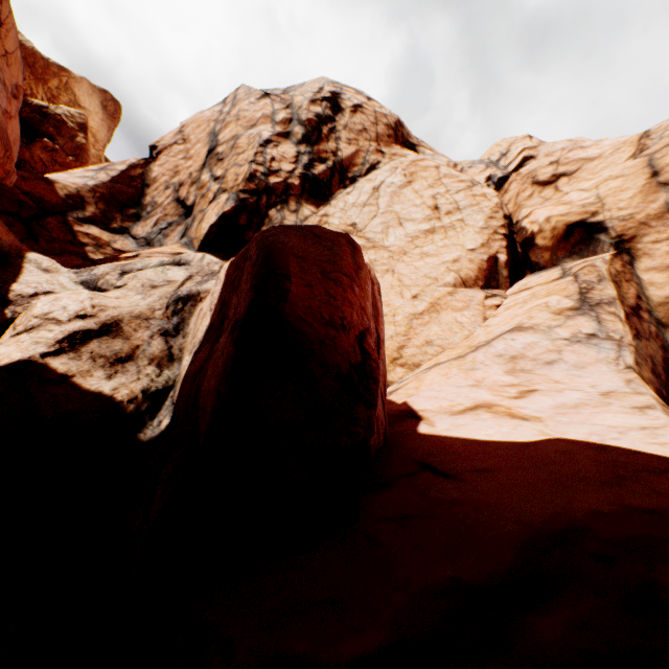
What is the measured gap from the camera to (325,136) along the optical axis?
20500 millimetres

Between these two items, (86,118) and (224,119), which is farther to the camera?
(86,118)

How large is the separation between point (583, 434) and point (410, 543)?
3.07 metres

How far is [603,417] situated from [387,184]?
17.6m

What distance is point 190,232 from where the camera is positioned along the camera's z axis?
60.5 ft

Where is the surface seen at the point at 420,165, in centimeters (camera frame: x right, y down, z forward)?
(527, -1032, 2045)

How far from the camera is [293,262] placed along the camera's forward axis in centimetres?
348

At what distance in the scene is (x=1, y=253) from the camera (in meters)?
8.79

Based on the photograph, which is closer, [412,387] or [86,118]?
[412,387]

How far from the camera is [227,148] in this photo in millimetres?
19844

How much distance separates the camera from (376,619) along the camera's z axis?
2.37 meters

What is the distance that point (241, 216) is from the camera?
672 inches

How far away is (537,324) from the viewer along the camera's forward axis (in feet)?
30.3

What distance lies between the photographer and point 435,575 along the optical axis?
8.64ft

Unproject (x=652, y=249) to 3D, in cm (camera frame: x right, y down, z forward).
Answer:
(1095, -293, 1151)

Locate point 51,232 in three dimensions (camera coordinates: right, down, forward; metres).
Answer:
(-14.16, -5.10, 16.75)

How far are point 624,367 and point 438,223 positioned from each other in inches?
448

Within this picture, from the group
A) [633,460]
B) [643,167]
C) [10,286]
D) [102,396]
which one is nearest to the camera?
[633,460]

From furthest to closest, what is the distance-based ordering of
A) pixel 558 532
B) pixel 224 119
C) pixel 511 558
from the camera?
pixel 224 119 → pixel 558 532 → pixel 511 558

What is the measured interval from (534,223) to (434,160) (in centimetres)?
928

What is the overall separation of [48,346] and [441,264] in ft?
42.8

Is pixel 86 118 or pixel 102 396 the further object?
pixel 86 118

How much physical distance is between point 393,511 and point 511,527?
1.08 meters
